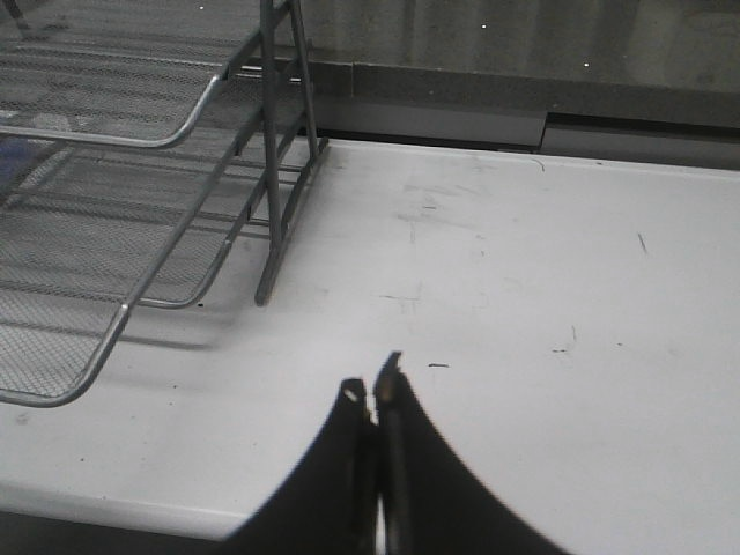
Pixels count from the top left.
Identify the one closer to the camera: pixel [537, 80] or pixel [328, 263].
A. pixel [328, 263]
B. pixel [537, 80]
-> A
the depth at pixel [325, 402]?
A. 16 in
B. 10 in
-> A
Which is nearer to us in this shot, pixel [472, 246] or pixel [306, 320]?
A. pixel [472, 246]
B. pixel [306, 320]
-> B
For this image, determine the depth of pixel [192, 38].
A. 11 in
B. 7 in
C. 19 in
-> C
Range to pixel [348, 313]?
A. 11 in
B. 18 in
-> B
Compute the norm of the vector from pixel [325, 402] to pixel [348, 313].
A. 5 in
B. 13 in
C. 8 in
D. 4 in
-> D
